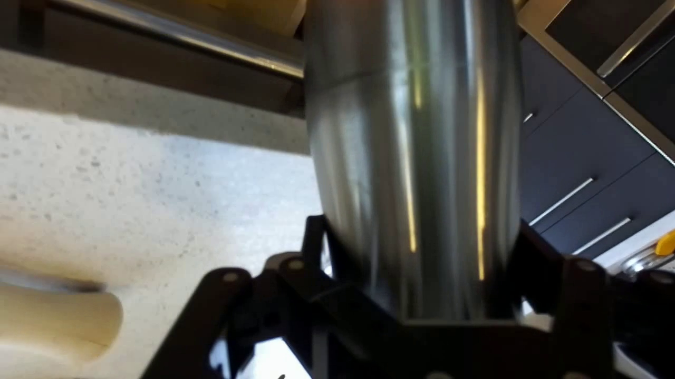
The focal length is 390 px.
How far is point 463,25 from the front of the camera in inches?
4.67

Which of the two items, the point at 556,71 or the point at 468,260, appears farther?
the point at 556,71

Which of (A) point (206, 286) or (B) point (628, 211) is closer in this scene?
(A) point (206, 286)

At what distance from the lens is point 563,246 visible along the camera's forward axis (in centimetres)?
117.6

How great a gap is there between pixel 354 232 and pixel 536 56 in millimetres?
1441

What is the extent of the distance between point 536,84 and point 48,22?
141.4 cm

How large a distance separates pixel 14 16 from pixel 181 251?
0.16 metres

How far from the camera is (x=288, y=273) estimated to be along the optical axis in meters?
0.11

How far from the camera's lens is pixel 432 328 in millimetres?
94

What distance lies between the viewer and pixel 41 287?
234mm

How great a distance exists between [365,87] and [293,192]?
14.3 centimetres

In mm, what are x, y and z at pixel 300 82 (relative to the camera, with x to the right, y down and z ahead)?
(-28, -79, 280)

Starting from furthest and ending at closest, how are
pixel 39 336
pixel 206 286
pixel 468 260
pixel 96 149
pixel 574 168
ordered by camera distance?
1. pixel 574 168
2. pixel 39 336
3. pixel 96 149
4. pixel 468 260
5. pixel 206 286

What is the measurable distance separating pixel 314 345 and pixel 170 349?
0.04 metres

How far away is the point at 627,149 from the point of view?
1079 millimetres

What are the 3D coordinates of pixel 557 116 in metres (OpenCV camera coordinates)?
(0.701, -0.241, 1.247)

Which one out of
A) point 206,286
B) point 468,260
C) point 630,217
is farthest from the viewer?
point 630,217

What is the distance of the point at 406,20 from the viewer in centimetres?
11.7

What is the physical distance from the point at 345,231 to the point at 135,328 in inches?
10.74

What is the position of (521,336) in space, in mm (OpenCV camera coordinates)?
(43, 35, 91)

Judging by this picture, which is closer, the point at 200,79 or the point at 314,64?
the point at 314,64

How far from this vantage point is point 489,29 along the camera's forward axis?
0.12 meters

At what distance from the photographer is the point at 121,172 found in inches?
7.55
